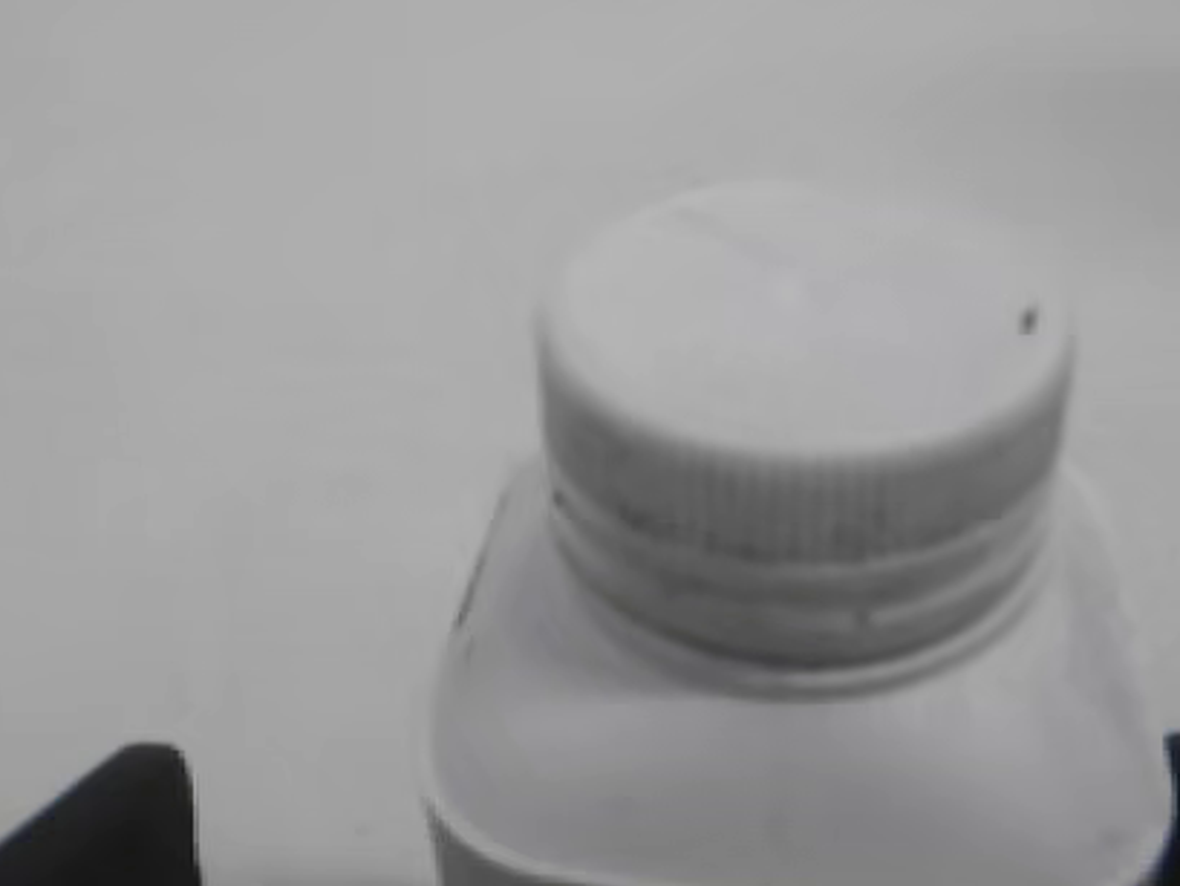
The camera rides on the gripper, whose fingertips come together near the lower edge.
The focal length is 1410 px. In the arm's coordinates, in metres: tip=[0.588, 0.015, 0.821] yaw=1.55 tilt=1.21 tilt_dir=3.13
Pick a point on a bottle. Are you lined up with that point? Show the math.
Bottle: pixel (794, 795)
Where the gripper would land, going straight down: (664, 845)
Offset right in the picture ≈ 0.009 m
Offset up in the picture ≈ -0.009 m (measured in the arm's xy plane; from this camera angle, the point appears above the landing spot)
Picture right, in the arm's axes = (cos(yaw), sin(yaw)) = (cos(1.55), sin(1.55)) = (0.021, 1.000)
Picture up, in the arm's axes = (-sin(yaw), cos(yaw)) = (-1.000, 0.021)
Move = offset right × picture right + offset up × picture up = 0.009 × (0.021, 1.000) + (-0.009) × (-1.000, 0.021) = (0.009, 0.009) m
New position = tip + move = (0.588, 0.015) + (0.009, 0.009) = (0.597, 0.024) m
Length of the move = √(0.009² + 0.009²) = 0.013 m
Lined up (within 0.02 m)? 0.013 < 0.02, so yes
